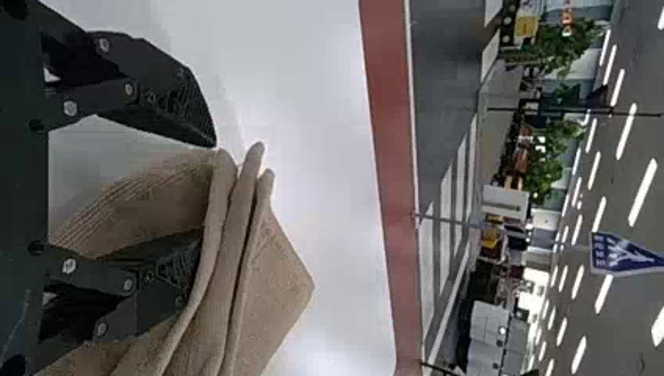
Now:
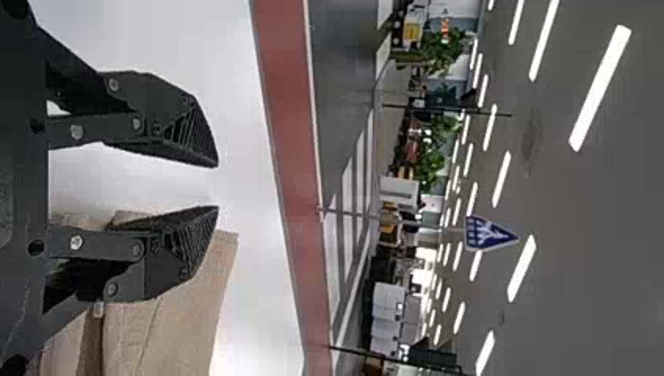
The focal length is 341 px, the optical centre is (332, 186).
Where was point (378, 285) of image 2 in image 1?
[477, 304]
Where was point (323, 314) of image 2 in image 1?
[415, 326]
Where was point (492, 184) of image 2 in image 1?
[629, 198]
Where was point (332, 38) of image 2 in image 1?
[434, 38]
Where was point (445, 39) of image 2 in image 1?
[567, 32]
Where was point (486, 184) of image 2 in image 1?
[619, 199]
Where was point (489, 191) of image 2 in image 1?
[624, 208]
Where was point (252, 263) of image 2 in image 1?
[347, 241]
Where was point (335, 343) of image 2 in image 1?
[427, 360]
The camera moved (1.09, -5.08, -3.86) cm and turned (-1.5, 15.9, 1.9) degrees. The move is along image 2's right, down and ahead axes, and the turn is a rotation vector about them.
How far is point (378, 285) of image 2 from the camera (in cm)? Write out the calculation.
In image 1: (477, 304)
Lens distortion: small
With the camera's turn undone = (477, 304) rotated by (1.5, -15.9, -1.9) degrees = (377, 283)
Disparity in y = 283 − 285 = -2 px, too small to triangulate
Depth by eye ≈ 859.7 cm
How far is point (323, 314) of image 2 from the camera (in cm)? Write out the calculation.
In image 1: (415, 326)
Lens distortion: small
With the camera's turn undone = (415, 326) rotated by (1.5, -15.9, -1.9) degrees = (323, 311)
Disparity in y = 311 − 314 = -3 px, too small to triangulate
Depth by eye ≈ 480.2 cm
